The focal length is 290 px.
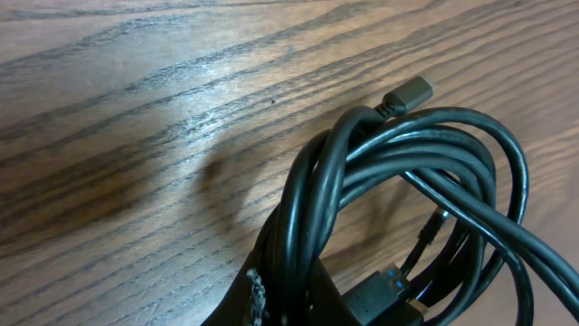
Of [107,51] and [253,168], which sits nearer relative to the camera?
[107,51]

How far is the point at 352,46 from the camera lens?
153 mm

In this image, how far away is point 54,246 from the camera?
0.340 feet

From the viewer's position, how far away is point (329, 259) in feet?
0.523

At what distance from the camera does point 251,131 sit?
133 mm

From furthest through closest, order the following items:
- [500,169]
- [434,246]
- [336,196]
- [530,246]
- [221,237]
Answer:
[500,169]
[434,246]
[221,237]
[530,246]
[336,196]

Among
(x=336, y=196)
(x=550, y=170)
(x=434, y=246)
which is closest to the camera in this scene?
(x=336, y=196)

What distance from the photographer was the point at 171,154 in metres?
0.118

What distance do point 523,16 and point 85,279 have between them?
0.317m

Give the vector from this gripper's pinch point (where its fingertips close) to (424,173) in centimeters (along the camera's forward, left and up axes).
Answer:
(0.1, -4.5, 3.0)

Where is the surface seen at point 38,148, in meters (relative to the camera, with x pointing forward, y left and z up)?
(0.099, 0.086, 0.005)

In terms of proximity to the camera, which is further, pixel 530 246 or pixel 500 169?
pixel 500 169

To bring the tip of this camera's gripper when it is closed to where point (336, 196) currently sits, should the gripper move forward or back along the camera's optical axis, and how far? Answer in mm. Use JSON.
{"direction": "back", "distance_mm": 24}

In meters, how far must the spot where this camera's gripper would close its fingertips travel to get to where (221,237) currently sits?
0.047

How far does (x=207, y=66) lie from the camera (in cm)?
12.1

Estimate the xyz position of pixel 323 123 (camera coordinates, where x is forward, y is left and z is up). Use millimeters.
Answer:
(149, -17, 20)

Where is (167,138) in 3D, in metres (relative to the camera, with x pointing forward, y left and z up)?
(0.117, 0.049, 0.010)

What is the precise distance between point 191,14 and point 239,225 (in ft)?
0.299

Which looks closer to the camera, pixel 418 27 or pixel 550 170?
pixel 418 27

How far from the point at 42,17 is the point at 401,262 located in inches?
8.20

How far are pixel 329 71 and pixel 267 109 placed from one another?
0.039 m

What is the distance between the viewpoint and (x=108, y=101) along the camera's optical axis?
4.21 inches

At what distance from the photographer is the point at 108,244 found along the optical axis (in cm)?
11.1

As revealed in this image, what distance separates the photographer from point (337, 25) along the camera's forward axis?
0.486 feet

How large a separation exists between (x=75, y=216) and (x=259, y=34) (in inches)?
4.05

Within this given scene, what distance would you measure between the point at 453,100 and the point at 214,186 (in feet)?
0.537

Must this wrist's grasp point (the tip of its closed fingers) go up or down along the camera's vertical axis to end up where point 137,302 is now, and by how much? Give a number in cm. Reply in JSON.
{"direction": "down", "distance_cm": 2.3}
